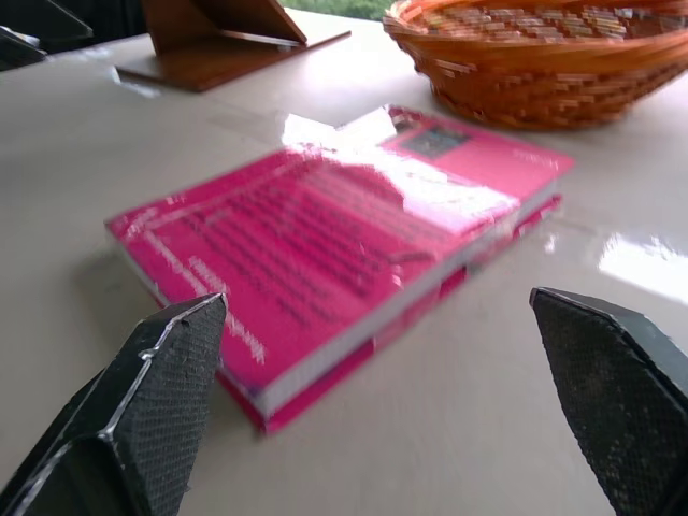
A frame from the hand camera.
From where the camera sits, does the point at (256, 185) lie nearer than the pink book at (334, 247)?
no
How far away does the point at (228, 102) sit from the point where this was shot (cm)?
approx. 38.8cm
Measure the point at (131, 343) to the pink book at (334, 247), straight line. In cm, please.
approx. 10.6cm
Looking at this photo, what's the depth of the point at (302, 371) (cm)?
approx. 13.0cm
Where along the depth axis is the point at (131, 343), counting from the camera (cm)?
approx. 7.0cm
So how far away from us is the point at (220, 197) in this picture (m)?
approx. 0.208m
